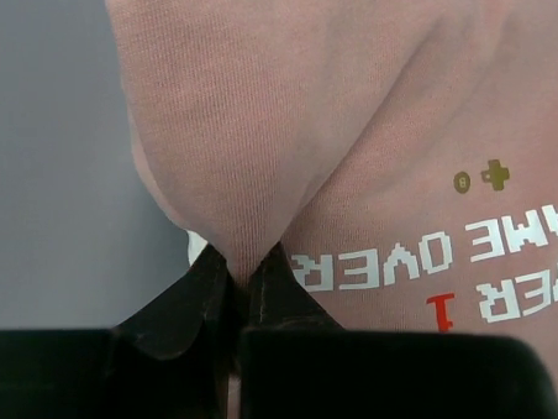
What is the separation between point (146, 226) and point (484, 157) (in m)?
0.195

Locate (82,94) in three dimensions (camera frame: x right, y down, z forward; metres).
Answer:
(-0.092, -0.053, 0.221)

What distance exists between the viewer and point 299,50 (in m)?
0.130

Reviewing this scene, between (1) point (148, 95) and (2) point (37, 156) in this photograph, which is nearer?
(1) point (148, 95)

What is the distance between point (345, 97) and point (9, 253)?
0.488ft

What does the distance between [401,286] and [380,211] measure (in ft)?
0.089

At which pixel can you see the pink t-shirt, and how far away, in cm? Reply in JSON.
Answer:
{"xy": [399, 104], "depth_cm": 15.5}

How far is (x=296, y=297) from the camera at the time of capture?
3.83 inches

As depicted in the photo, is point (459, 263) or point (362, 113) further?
point (459, 263)

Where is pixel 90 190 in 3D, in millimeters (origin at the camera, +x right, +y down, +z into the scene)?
(-93, -9, 237)

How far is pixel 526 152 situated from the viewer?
0.575ft

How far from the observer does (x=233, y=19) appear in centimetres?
12.1

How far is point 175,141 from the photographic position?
11.8 cm

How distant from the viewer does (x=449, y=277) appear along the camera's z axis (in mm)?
169

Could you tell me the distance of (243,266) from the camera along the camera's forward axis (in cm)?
11.5

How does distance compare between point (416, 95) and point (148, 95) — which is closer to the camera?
point (148, 95)

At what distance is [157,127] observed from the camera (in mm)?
117
